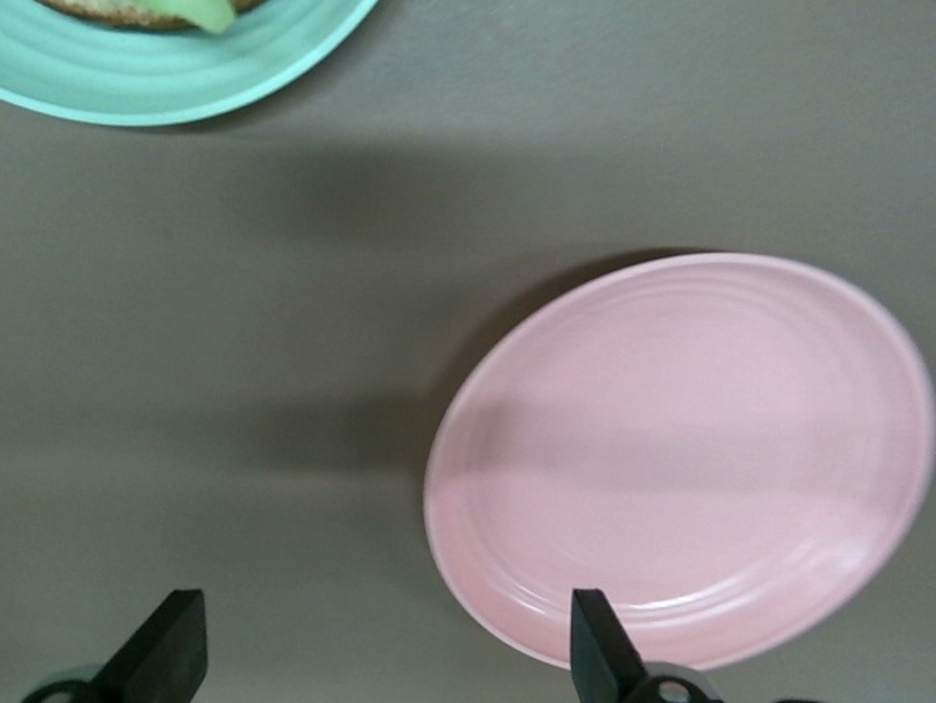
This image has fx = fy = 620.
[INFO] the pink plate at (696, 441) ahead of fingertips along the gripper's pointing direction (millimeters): 97
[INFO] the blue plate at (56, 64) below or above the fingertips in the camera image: above
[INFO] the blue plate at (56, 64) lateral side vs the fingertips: left
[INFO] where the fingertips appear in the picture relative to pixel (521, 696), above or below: above
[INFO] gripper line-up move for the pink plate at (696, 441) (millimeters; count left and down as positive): [-122, -24]
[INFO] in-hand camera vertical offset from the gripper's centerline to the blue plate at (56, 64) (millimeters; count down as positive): -153
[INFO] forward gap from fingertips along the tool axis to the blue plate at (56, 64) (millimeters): 39
